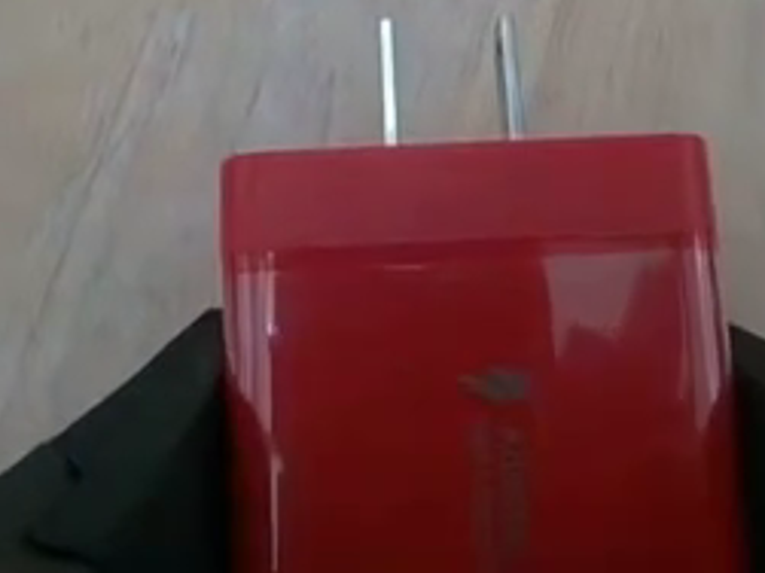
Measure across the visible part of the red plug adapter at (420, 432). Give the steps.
Real span: about 4.4 cm
Edges: (234, 437), (734, 425)
Span in pixels = sqrt((734 - 234)^2 + (437 - 425)^2) = 500 px
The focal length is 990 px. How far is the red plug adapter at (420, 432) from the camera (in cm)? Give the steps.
Distance = focal length * real span / span in pixels = 990 * 4.4 / 500 = 8.7 cm
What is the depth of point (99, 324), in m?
0.105
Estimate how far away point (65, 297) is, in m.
0.105
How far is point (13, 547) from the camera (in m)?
0.060
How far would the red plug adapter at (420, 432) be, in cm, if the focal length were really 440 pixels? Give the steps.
Distance = focal length * real span / span in pixels = 440 * 4.4 / 500 = 3.9 cm
